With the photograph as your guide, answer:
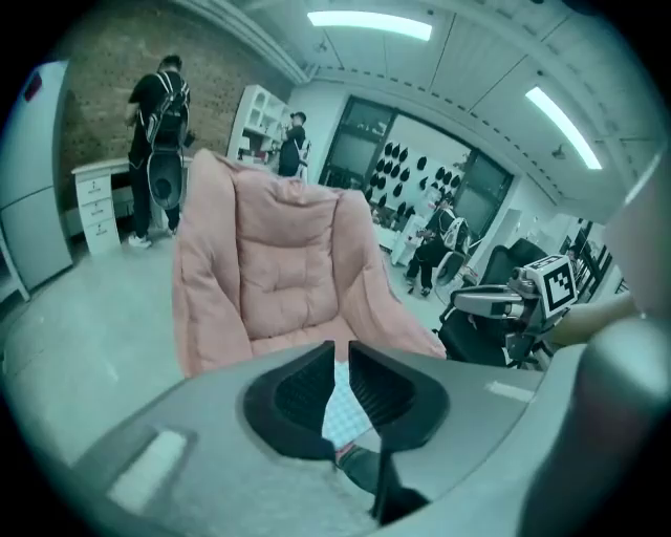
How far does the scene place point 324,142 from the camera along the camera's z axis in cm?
252.6

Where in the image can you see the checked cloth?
(345,413)

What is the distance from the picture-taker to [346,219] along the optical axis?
0.607 metres

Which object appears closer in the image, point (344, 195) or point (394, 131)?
point (344, 195)

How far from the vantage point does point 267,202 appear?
425 millimetres

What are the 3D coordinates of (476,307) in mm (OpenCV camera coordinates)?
(202, 67, 184)

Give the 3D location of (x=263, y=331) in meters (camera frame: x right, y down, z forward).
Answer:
(-0.224, 0.209, 0.425)

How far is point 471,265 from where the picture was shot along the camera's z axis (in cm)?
256.3

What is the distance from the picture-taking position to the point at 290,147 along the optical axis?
1.859 m

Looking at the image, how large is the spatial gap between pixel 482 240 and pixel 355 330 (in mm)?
3400

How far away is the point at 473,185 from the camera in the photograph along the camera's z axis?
7.563 feet

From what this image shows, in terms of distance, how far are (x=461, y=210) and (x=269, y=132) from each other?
3.823m

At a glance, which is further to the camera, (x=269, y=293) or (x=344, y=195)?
(x=344, y=195)

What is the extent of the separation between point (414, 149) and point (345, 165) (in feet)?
4.508

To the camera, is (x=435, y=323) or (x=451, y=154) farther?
(x=451, y=154)

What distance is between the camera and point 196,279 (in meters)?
0.225

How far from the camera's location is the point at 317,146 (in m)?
2.580

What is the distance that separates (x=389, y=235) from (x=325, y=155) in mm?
2013
